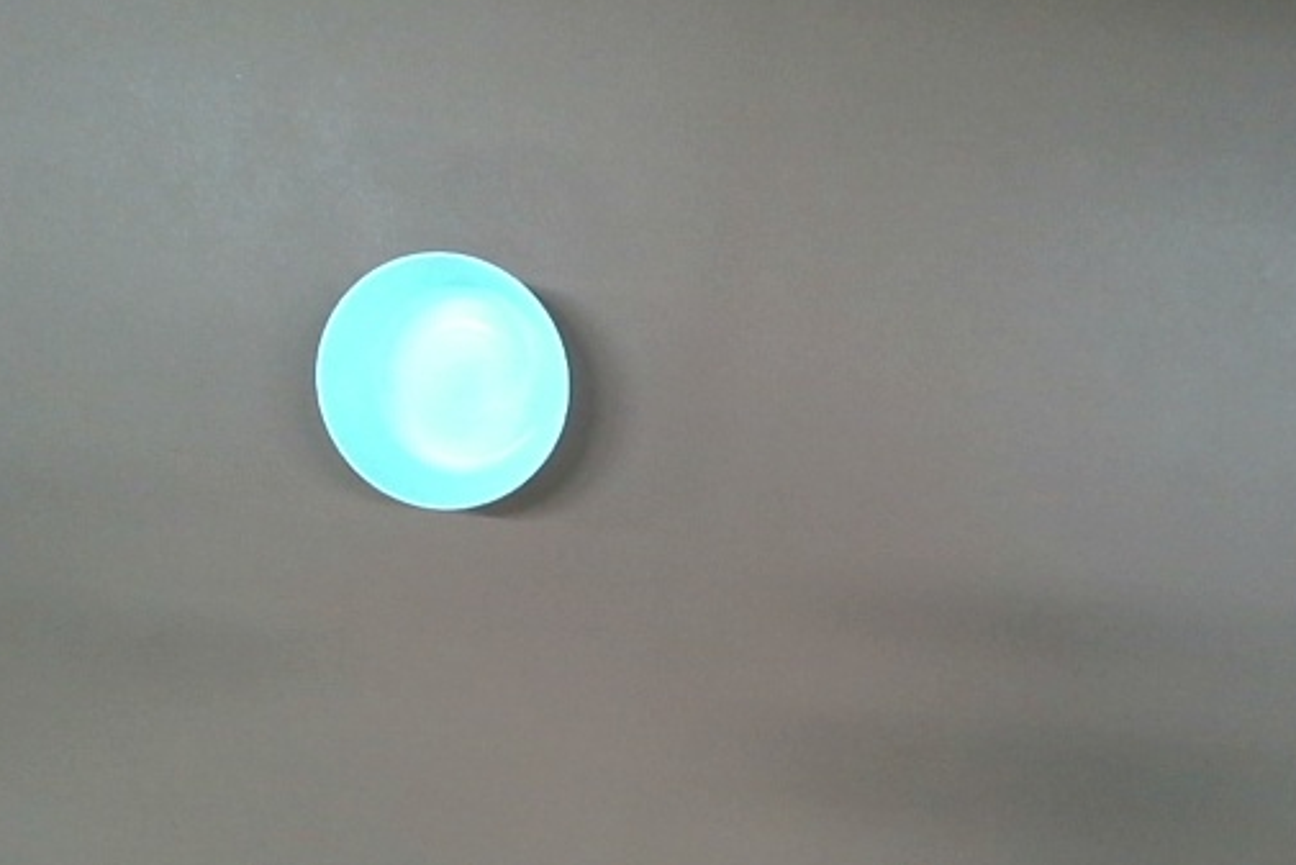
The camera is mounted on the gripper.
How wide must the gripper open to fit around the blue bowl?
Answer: Around 12.0cm.
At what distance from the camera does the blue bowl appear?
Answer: Around 50.0cm.
